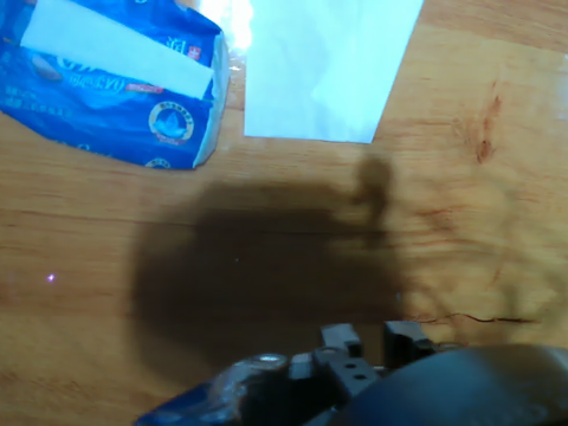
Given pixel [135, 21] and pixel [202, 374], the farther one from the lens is pixel [202, 374].
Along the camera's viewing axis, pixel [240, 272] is forty-three centimetres out.
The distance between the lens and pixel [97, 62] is thirty-four centimetres.
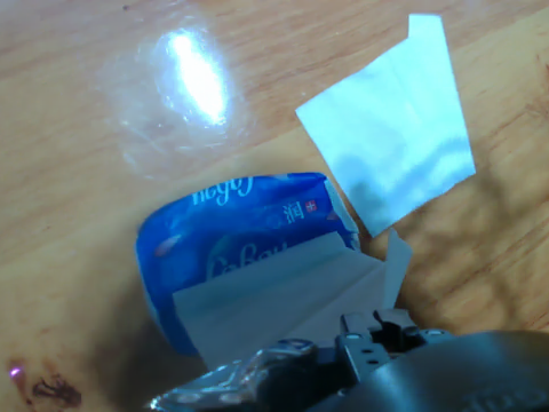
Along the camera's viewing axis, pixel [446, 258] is forty-two centimetres out.
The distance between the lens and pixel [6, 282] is thirty-seven centimetres.
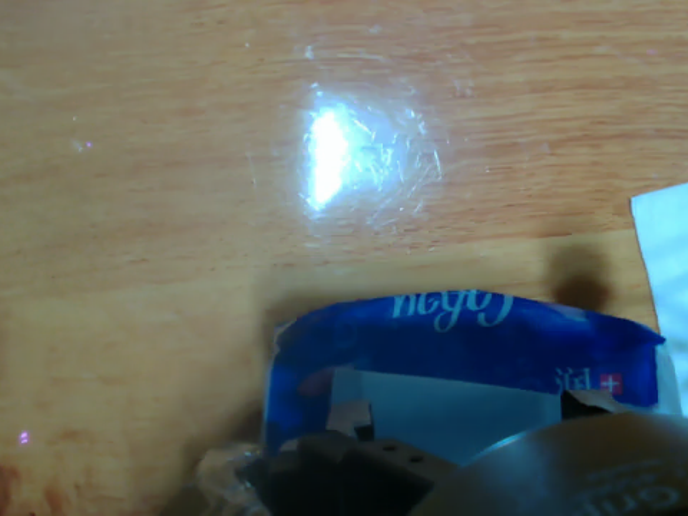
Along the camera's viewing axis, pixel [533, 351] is twenty-three centimetres out.
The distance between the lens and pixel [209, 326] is twenty-six centimetres.
